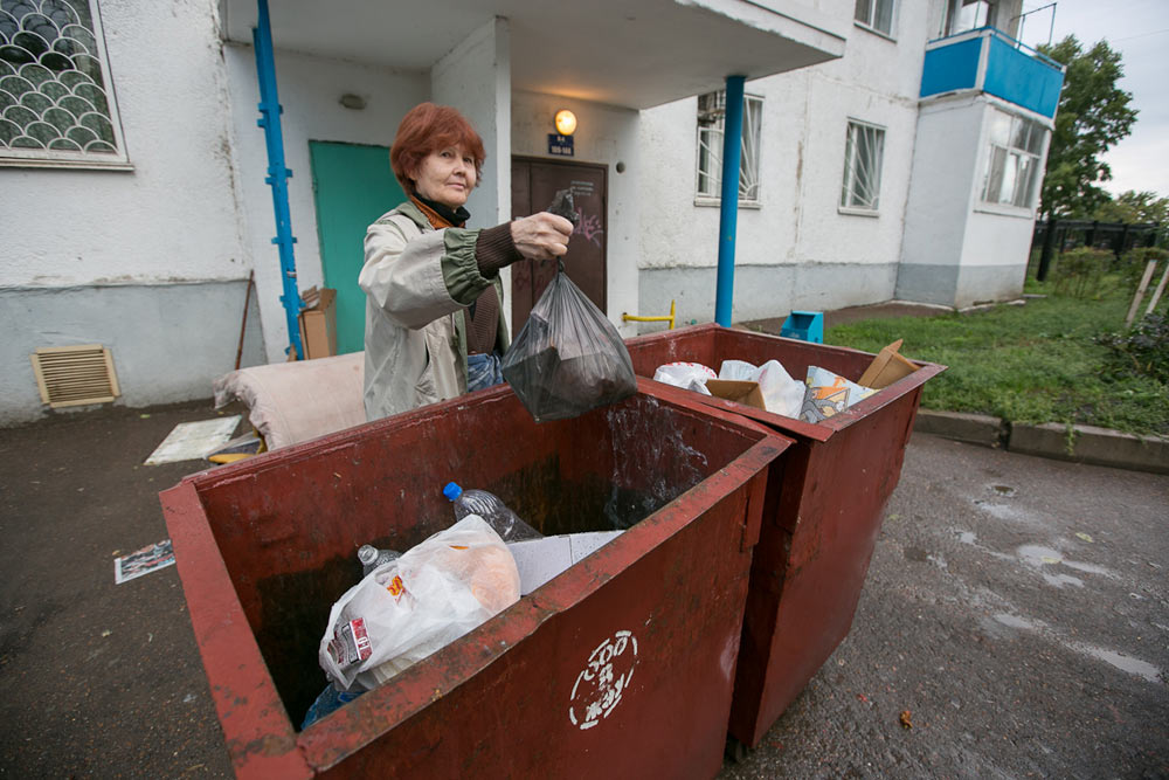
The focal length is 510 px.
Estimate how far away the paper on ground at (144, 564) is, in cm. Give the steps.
Opposite edges: (114, 572), (173, 550)
Actual span ≈ 33.7 cm
Span in pixels = √((173 - 114)² + (572 - 550)²) = 63 px
Distance = focal length · actual span / span in pixels = 510 · 33.7 / 63 = 272.8 cm
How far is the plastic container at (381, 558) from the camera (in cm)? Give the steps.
Opposite edges: (362, 573), (400, 553)
Actual span ≈ 11.6 cm
Span in pixels = √((400 - 362)² + (573 - 553)²) = 43 px
Distance = focal length · actual span / span in pixels = 510 · 11.6 / 43 = 137.6 cm
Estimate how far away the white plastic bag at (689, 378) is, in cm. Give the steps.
Opposite edges: (653, 377), (710, 393)
Actual span ≈ 25.3 cm
Span in pixels = √((710 - 653)² + (393 - 377)²) = 59 px
Distance = focal length · actual span / span in pixels = 510 · 25.3 / 59 = 218.7 cm
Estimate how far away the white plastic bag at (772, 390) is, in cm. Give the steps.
Opposite edges: (723, 360), (799, 414)
Actual span ≈ 35.2 cm
Span in pixels = √((799 - 723)² + (414 - 360)²) = 93 px
Distance = focal length · actual span / span in pixels = 510 · 35.2 / 93 = 193.0 cm
